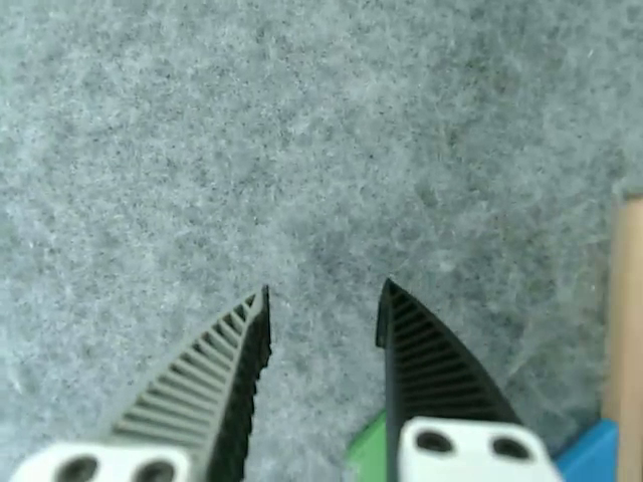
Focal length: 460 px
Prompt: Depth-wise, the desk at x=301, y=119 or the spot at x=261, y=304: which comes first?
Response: The spot at x=261, y=304 is closer to the camera.

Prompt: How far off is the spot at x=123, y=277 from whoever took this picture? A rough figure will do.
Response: Approximately 155 mm.

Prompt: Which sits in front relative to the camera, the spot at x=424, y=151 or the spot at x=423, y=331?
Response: Should be the spot at x=423, y=331.

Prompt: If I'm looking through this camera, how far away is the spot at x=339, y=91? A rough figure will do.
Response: About 152 mm.

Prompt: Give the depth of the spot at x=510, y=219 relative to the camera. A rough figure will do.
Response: I'd say 151 mm.

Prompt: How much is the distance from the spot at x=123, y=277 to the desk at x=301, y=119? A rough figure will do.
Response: ~81 mm

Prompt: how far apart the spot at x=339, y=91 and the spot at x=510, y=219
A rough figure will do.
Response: Best guess: 71 mm.

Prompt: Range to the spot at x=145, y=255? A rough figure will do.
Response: About 154 mm.

